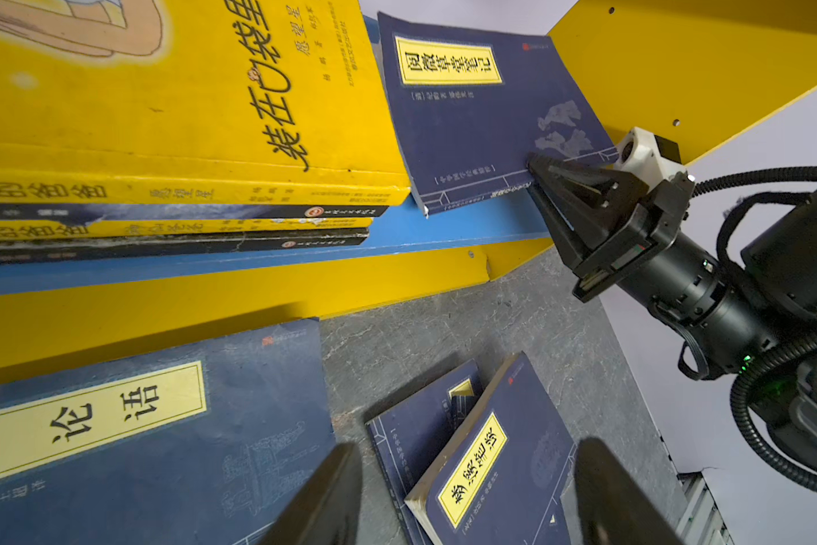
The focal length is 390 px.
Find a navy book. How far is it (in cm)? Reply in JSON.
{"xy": [113, 477], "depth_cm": 21.1}
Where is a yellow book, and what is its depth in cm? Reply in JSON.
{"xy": [140, 55], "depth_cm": 13.1}
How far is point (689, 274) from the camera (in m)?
0.241
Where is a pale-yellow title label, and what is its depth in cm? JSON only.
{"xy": [28, 434], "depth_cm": 19.5}
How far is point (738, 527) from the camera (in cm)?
63.7
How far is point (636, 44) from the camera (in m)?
0.371
